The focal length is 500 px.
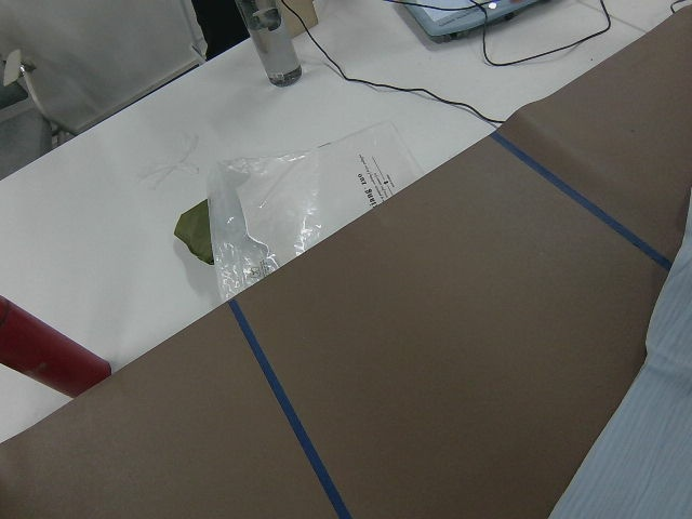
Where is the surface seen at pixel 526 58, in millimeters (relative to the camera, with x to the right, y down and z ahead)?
(315, -357, 882)

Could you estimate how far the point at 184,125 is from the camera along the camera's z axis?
1008 millimetres

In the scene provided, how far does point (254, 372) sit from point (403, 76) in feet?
2.09

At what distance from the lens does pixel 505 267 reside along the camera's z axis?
0.55 meters

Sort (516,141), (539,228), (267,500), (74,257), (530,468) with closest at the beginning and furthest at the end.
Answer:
1. (530,468)
2. (267,500)
3. (539,228)
4. (516,141)
5. (74,257)

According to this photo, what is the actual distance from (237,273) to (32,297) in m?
0.40

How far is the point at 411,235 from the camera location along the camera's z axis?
602 millimetres

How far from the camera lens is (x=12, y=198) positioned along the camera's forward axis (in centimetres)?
100.3

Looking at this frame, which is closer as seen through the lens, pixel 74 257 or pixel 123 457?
pixel 123 457

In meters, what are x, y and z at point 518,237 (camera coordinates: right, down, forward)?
(0.194, -0.028, 0.567)

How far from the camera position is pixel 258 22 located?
0.91 m

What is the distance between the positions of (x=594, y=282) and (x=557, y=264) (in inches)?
1.60

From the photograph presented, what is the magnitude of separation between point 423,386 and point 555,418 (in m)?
0.12

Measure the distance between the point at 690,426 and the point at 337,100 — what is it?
2.445ft

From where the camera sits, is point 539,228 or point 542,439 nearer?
point 542,439

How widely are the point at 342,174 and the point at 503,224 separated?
0.33m

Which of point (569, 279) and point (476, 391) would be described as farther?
point (569, 279)

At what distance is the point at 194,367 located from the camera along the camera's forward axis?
0.57 meters

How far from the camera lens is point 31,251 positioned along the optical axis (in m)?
0.90

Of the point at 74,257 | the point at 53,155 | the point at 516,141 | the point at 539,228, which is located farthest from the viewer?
the point at 53,155

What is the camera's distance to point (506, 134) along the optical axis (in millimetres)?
654

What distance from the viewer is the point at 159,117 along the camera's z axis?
3.427ft

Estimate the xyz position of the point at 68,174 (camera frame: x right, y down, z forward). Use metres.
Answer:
(-0.556, -0.176, 1.005)
